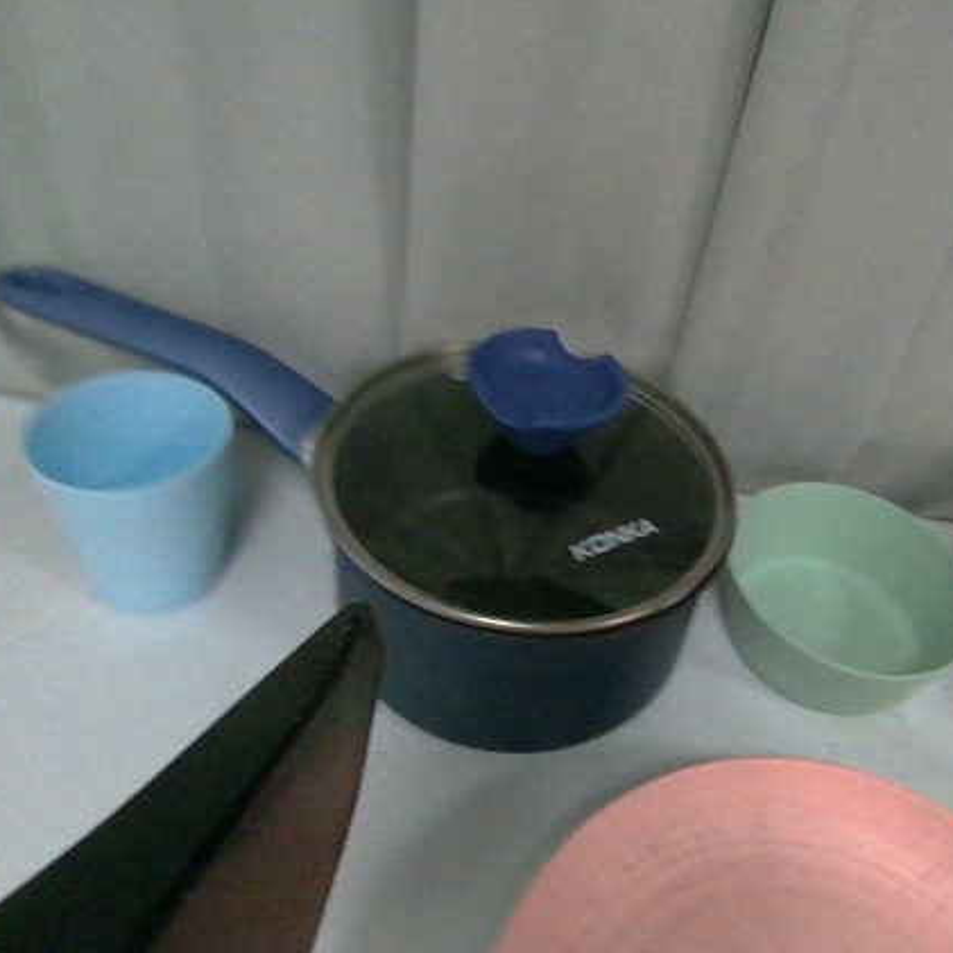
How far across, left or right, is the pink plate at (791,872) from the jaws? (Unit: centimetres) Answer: 6.7 cm to the right.
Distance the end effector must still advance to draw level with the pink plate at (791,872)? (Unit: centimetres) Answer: 12.5 cm.
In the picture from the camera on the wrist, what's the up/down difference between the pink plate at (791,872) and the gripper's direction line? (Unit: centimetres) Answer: 23.7 cm down.
